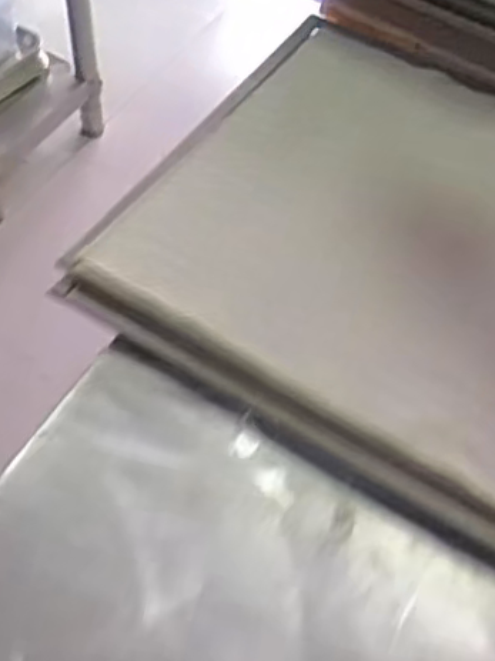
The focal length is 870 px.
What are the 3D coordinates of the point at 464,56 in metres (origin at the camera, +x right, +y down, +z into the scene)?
(0.218, -0.276, 0.879)

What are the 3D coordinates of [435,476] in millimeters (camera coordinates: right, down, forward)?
(123, 95, 584)

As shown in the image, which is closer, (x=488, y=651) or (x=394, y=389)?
(x=488, y=651)

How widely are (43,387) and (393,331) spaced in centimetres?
102.6

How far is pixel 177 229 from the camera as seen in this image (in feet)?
2.25

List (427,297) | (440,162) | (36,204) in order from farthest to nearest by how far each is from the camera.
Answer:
(36,204) > (440,162) > (427,297)

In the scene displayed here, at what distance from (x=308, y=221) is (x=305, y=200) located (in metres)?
0.02

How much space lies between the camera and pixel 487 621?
0.56 m

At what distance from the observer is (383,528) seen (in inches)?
23.34

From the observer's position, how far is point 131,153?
189.0 centimetres

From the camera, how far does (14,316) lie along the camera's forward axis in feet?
5.25

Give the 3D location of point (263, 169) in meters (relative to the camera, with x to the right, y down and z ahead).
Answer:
(0.013, -0.138, 0.738)

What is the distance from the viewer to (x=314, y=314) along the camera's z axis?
0.65 m

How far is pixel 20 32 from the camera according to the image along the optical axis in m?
1.73

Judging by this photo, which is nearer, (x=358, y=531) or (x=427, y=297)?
(x=358, y=531)

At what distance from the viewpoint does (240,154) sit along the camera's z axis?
0.75 m

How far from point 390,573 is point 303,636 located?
0.238ft

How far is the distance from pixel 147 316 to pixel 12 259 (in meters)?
1.09

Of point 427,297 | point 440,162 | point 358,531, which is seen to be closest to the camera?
point 358,531

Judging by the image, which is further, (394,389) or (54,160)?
(54,160)

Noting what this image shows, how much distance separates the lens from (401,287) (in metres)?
0.67

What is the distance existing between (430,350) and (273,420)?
0.409 ft

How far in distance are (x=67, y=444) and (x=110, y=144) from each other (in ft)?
4.45
